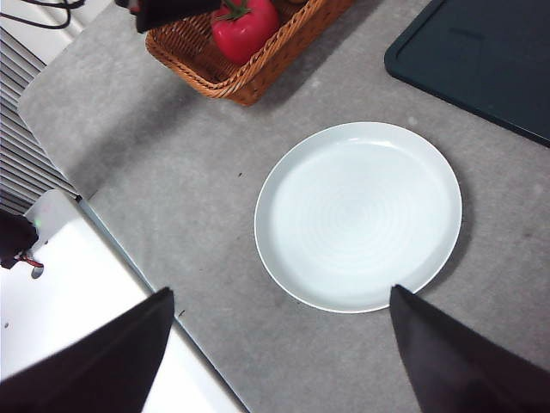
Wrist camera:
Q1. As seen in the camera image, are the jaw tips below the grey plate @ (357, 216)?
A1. Yes.

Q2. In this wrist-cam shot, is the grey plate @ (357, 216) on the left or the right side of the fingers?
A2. Right.

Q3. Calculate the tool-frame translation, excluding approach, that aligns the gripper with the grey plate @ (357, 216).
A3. Right: 0.069 metres, down: 0.067 metres.

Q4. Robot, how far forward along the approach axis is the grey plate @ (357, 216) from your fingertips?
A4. About 0.226 metres.

